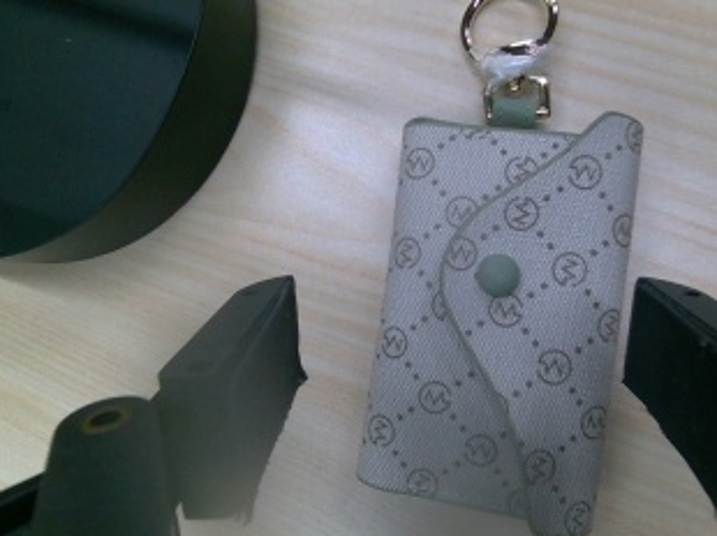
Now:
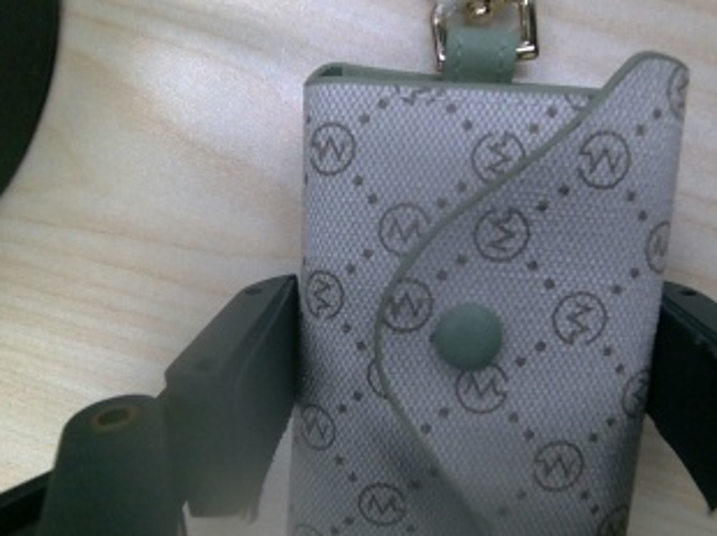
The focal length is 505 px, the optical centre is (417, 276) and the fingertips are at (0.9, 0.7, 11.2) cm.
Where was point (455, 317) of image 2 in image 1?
[490, 263]
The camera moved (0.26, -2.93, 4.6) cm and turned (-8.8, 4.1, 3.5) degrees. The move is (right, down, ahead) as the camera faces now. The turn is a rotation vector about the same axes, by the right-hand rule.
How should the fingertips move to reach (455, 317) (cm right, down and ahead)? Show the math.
Same point in image 1: (490, 263)
Lens distortion: small
Without the rotation = (490, 263) rotated by (8.8, -4.1, -3.5) degrees = (451, 181)
Shift in y = 181 - 317 = -136 px
Pixels from centre = 181 - 276 = -95 px
Depth = (focal length * move down - pixels from centre * move ahead) / shift = (505 * (-2.93) - (-95) * 4.6) / (-136) = (-1479.65 - (-437)) / (-136) = -1042.65 / (-136) = 7.7 cm
Right of the camera = (x - centre x) * depth / focal length = (455 - 417) * 7.7 / 505 = 0.6 cm
Down from the camera = (y - centre y) * depth / focal length = (317 - 276) * 7.7 / 505 = 0.6 cm
From the fingertips = (right, down, depth) - fingertips = (0.6, 0.6, 7.7) - (0.9, 0.7, 11.2) = (-0.3, -0.1, -3.5) cm
Between the fingers? maybe
